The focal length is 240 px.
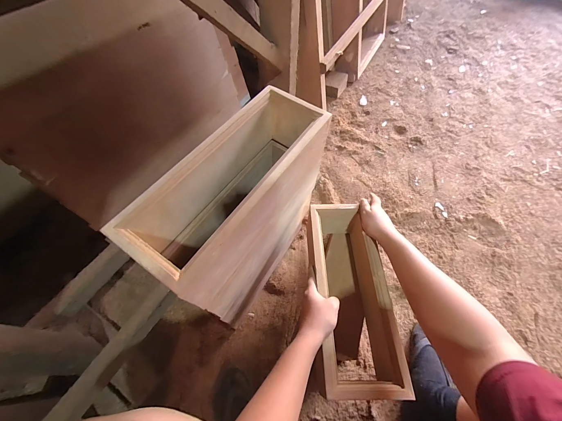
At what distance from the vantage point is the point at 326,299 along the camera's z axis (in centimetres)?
46.8

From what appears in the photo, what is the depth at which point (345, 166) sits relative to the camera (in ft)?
3.362

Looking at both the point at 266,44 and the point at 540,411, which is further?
the point at 266,44

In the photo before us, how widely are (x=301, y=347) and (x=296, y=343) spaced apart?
0.036ft

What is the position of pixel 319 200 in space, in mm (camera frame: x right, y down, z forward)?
(150, -39, 931)

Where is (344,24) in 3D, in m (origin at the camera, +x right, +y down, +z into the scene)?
(0.287, -0.846, 1.101)

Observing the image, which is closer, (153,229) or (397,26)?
(153,229)

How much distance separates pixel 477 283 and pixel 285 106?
2.703ft

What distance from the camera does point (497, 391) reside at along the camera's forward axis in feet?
0.846

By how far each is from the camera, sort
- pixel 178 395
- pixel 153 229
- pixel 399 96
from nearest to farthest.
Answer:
pixel 153 229, pixel 178 395, pixel 399 96

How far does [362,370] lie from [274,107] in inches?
27.33

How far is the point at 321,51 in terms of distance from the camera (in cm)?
80.9

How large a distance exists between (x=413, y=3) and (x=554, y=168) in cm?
153.8

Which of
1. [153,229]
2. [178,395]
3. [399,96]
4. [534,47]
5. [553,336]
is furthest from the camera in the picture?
[534,47]

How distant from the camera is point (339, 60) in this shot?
3.985 ft

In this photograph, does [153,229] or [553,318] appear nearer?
[153,229]

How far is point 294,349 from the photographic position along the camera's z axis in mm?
403

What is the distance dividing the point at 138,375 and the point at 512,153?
1.602 m

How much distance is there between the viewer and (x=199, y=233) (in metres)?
0.506

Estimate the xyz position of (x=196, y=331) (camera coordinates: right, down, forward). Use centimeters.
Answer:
(-24.3, 35.2, 69.7)

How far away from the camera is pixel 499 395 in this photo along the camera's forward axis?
0.832 feet

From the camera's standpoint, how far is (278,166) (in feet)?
1.293

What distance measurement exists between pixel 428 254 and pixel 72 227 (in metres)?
1.338
